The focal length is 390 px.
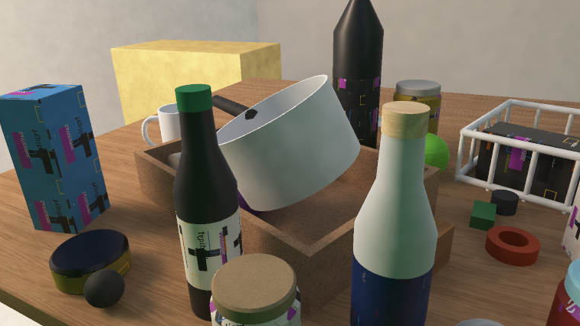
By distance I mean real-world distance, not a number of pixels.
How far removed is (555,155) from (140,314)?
0.560m

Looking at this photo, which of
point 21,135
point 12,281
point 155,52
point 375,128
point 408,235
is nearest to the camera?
point 408,235

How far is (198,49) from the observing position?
167.3 centimetres

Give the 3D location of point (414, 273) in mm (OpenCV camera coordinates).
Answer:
(87, 77, 276)

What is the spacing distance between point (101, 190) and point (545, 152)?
642 mm

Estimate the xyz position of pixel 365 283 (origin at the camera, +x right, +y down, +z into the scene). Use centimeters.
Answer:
(5.6, 8.9, 29.3)

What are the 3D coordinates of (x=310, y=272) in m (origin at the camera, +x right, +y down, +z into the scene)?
(0.020, 0.104, 0.373)

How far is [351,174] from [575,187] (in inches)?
11.96

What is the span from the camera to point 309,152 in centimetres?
41.9

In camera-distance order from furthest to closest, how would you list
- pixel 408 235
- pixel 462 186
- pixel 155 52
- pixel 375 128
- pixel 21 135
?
pixel 155 52 → pixel 375 128 → pixel 462 186 → pixel 21 135 → pixel 408 235

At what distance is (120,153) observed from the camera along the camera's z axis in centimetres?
80.6

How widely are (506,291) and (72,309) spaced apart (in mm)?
460

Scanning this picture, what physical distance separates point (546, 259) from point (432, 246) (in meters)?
0.286

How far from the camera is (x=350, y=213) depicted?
1.860ft

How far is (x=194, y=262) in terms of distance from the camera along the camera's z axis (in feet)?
1.201

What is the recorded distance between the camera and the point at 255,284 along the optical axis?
301 millimetres

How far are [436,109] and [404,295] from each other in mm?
481

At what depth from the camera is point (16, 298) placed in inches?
17.04

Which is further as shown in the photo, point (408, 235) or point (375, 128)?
point (375, 128)

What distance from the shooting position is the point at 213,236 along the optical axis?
353 mm

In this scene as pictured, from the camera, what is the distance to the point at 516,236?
489 millimetres

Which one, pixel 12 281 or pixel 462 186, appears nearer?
pixel 12 281

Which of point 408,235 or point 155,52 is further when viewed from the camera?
point 155,52
